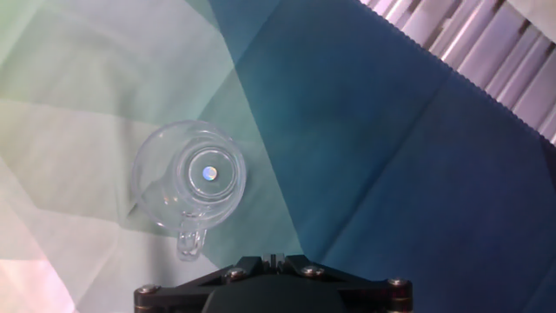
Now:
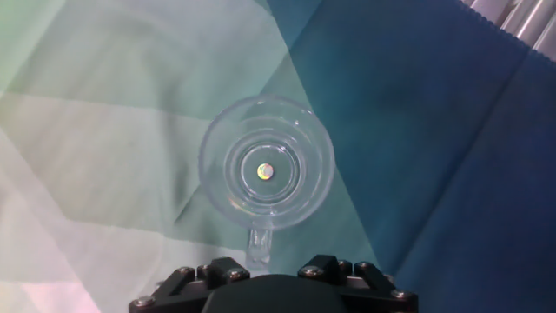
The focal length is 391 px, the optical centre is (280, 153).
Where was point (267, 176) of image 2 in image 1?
[211, 178]
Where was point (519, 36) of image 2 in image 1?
[444, 58]
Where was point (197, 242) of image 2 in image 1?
[147, 232]
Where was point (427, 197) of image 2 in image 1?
[349, 200]
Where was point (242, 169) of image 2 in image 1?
[190, 170]
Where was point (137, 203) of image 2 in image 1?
[97, 196]
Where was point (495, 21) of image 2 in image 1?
[423, 43]
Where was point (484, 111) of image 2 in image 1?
[405, 126]
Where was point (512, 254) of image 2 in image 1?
[419, 252]
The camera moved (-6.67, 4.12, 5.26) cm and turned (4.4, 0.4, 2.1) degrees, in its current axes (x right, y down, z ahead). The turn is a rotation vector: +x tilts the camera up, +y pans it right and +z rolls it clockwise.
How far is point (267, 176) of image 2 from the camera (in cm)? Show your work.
Match in image 1: (211, 178)
Lens distortion: small
With the camera's turn undone = (211, 178) rotated by (-4.4, -0.4, -2.1) degrees = (209, 211)
Parallax in x = 209 - 267 = -58 px
Pixels from centre = 209 - 280 = -71 px
Depth = (focal length * move right - pixels from centre * move ahead) / parallax = (391 * (-6.67) - (-71) * 5.26) / (-58) = (-2607.97 - (-373.46)) / (-58) = -2234.51 / (-58) = 38.5 cm
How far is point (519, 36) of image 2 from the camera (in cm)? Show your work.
Match in image 1: (444, 58)
Lens distortion: small
With the camera's turn undone = (444, 58) rotated by (-4.4, -0.4, -2.1) degrees = (435, 84)
Parallax in x = 435 - 519 = -84 px
Pixels from centre = 435 - 280 = 155 px
Depth = (focal length * move right - pixels from centre * move ahead) / parallax = (391 * (-6.67) - 155 * 5.26) / (-84) = (-2607.97 - 815.3) / (-84) = -3423.27 / (-84) = 40.8 cm
